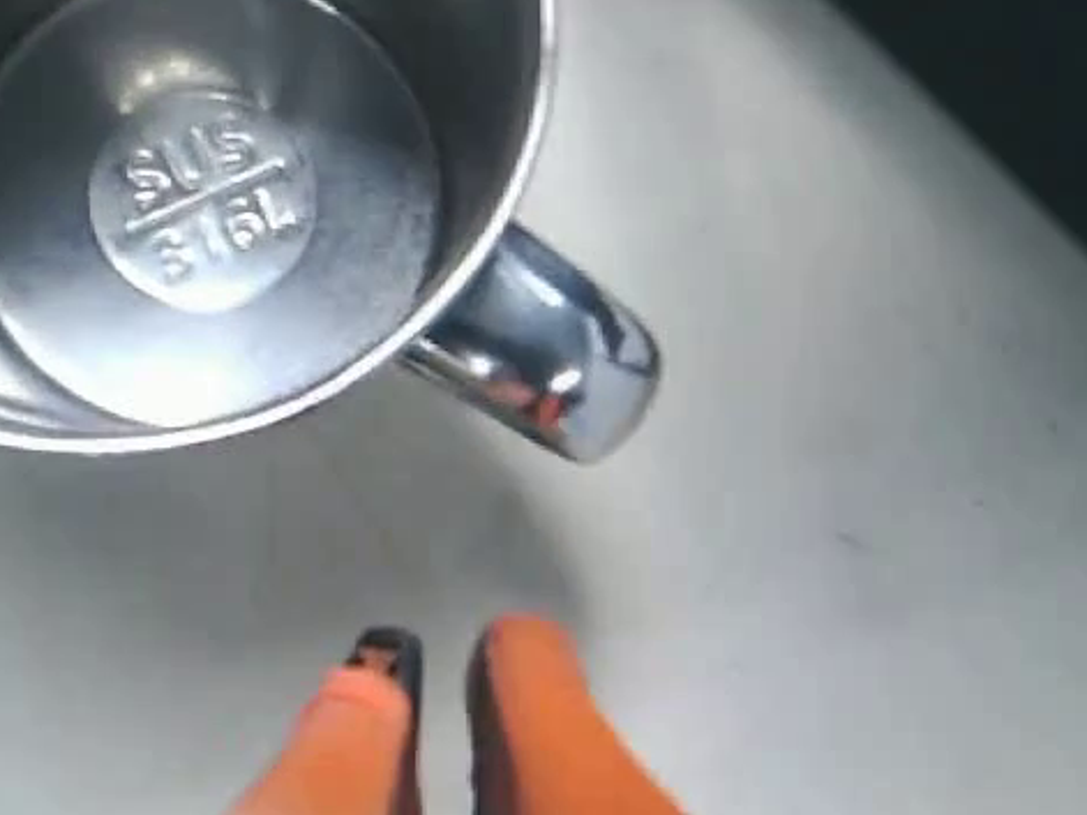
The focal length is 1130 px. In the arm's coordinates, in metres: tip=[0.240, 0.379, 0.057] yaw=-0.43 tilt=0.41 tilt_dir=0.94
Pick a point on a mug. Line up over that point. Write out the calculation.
Mug: pixel (100, 176)
Where the gripper would land: (417, 623)
Offset right in the picture ≈ -0.051 m
Offset up in the picture ≈ 0.071 m
Picture right, in the arm's axes = (cos(yaw), sin(yaw)) = (cos(-0.43), sin(-0.43)) = (0.909, -0.417)
Picture up, in the arm's axes = (-sin(yaw), cos(yaw)) = (0.417, 0.909)
Move = offset right × picture right + offset up × picture up = -0.051 × (0.909, -0.417) + 0.071 × (0.417, 0.909) = (-0.017, 0.086) m
Target = tip + move = (0.240, 0.379) + (-0.017, 0.086) = (0.223, 0.465) m
Distance to move = √((-0.017)² + 0.086²) = 0.088 m
Lined up before the move (within 0.02 m)? 0.088 ≥ 0.02, so no
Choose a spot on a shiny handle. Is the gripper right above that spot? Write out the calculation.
Shiny handle: pixel (541, 349)
Where the gripper would land: (417, 623)
Offset right in the picture ≈ 0.008 m
Offset up in the picture ≈ 0.039 m
Picture right, in the arm's axes = (cos(yaw), sin(yaw)) = (cos(-0.43), sin(-0.43)) = (0.909, -0.417)
Picture up, in the arm's axes = (-sin(yaw), cos(yaw)) = (0.417, 0.909)
Move = offset right × picture right + offset up × picture up = 0.008 × (0.909, -0.417) + 0.039 × (0.417, 0.909) = (0.024, 0.032) m
Target = tip + move = (0.240, 0.379) + (0.024, 0.032) = (0.264, 0.411) m
Distance to move = √(0.024² + 0.032²) = 0.040 m
Lined up (within 0.02 m)? 0.040 ≥ 0.02, so no
